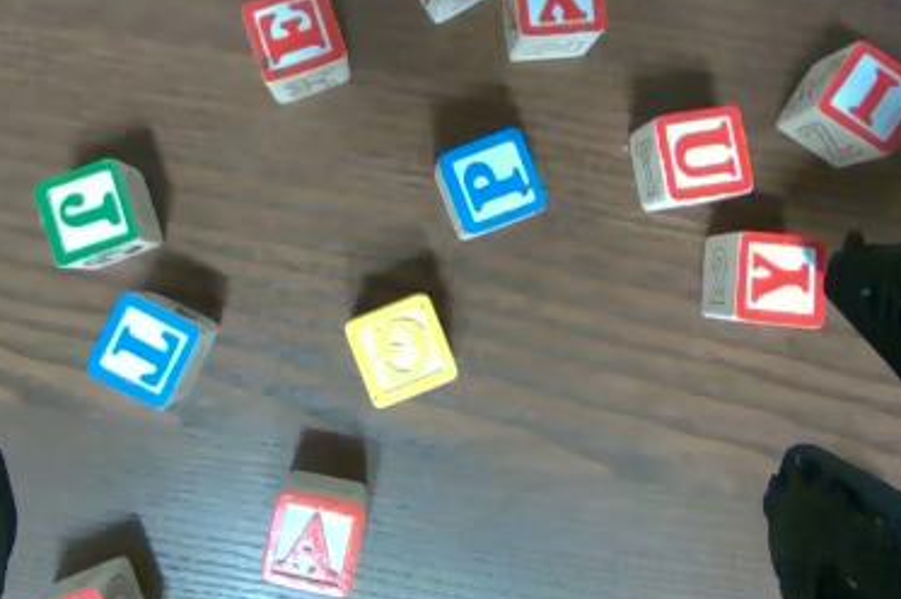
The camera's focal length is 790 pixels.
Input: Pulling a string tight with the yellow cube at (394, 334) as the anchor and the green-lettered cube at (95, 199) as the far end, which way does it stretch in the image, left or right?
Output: left
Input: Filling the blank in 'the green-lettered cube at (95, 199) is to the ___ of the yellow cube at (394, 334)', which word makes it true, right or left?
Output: left
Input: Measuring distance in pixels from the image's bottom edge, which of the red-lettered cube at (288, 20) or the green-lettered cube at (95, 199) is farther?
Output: the red-lettered cube
